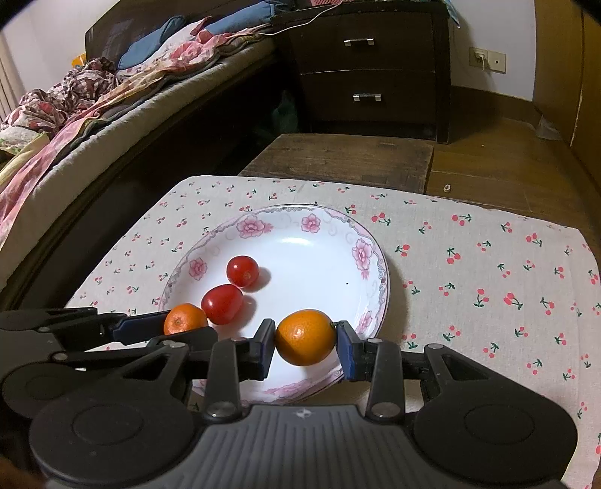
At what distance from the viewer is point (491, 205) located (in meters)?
0.616

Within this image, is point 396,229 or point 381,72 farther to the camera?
point 381,72

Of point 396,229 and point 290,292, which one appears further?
point 396,229

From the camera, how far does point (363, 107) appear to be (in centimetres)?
83.9

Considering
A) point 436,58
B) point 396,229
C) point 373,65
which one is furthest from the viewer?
point 373,65

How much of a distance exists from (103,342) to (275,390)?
0.122m

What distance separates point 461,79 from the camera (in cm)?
89.0

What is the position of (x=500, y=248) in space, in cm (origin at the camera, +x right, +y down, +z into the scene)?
(18.4, -1.2, 21.3)

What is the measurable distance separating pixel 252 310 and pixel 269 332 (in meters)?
0.110

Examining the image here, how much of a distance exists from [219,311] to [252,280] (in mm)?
42

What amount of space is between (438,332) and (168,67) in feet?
2.202

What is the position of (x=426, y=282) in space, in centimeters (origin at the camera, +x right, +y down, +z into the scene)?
(10.3, 1.7, 21.7)

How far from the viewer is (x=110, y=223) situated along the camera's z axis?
39.6 centimetres

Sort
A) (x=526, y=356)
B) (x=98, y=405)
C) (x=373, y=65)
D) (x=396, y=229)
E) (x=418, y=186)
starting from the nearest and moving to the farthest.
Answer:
1. (x=98, y=405)
2. (x=526, y=356)
3. (x=396, y=229)
4. (x=418, y=186)
5. (x=373, y=65)

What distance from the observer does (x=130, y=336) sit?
16.1cm

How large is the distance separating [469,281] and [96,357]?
26.0cm

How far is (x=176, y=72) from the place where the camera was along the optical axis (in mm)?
469

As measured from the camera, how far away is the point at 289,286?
0.240 m

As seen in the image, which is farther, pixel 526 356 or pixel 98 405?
pixel 526 356

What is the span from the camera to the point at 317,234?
25.9 cm

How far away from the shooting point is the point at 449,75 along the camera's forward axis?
63.6cm

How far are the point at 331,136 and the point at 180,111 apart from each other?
0.335 m

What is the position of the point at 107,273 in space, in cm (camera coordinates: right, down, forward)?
(-26.6, 1.6, 31.6)
